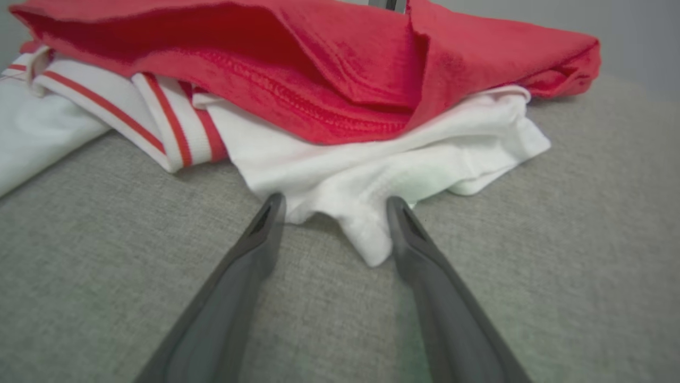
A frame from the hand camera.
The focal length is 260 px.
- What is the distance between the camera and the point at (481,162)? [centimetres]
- 11.7 cm
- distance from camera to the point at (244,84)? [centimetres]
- 10.0 cm
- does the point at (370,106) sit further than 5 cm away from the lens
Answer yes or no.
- yes
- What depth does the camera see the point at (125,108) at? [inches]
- 4.2 in
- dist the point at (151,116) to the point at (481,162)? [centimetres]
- 14.6 cm
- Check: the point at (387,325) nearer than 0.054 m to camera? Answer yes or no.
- no
